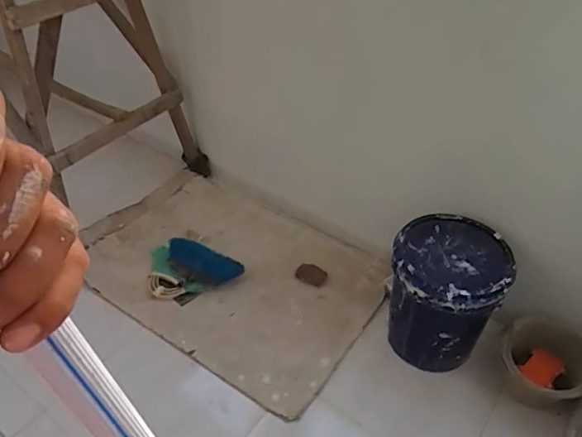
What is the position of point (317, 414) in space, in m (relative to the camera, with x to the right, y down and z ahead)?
(0.072, 0.538, 1.338)

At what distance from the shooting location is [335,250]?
5.867 ft

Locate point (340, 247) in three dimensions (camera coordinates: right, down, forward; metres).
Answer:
(0.182, 0.108, 1.795)

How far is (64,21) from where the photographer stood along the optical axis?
143.7 centimetres

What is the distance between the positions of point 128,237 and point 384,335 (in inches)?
39.51

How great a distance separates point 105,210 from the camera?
2.061m

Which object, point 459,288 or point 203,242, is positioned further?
point 203,242

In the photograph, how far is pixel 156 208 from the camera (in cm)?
191.8

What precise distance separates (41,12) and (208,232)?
0.890 metres

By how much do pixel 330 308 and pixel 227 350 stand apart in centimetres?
36.2

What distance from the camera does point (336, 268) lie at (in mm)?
1737

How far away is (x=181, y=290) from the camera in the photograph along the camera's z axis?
1.622m

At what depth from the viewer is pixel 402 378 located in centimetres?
136.9

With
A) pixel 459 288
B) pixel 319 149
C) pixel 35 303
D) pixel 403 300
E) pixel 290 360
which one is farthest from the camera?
pixel 319 149

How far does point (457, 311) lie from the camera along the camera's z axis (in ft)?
3.962

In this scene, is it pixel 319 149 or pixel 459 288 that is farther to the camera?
pixel 319 149

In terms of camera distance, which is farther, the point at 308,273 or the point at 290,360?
the point at 308,273

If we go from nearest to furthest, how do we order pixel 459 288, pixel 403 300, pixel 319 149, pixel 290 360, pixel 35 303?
pixel 35 303 < pixel 459 288 < pixel 403 300 < pixel 290 360 < pixel 319 149

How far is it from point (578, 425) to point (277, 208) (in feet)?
4.108

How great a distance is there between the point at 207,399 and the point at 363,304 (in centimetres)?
57.9

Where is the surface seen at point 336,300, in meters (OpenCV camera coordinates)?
(0.152, 0.277, 1.636)

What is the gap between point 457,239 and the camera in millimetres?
1345

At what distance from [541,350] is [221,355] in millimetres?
937
